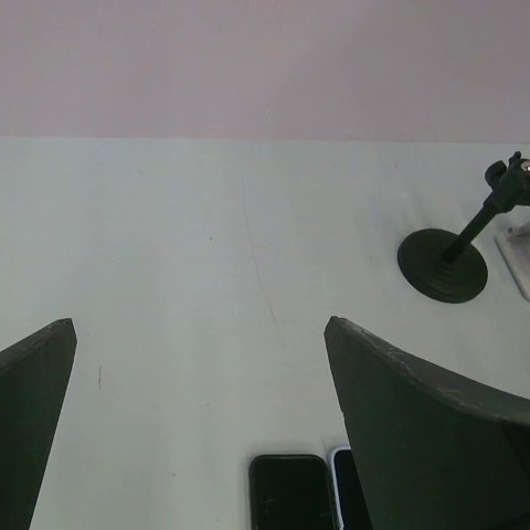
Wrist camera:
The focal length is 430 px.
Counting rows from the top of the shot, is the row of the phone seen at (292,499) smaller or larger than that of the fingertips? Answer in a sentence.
The row number is larger for the phone seen at (292,499).

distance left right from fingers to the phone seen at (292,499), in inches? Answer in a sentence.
Compared with the fingertips, the phone seen at (292,499) sits off to the side by 3.2 in right.

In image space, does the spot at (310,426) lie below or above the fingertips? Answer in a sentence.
The spot at (310,426) appears below the fingertips in the photo.

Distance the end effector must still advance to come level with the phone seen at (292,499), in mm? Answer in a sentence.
The along-axis distance from the fingertips to the phone seen at (292,499) works out to 5 mm.

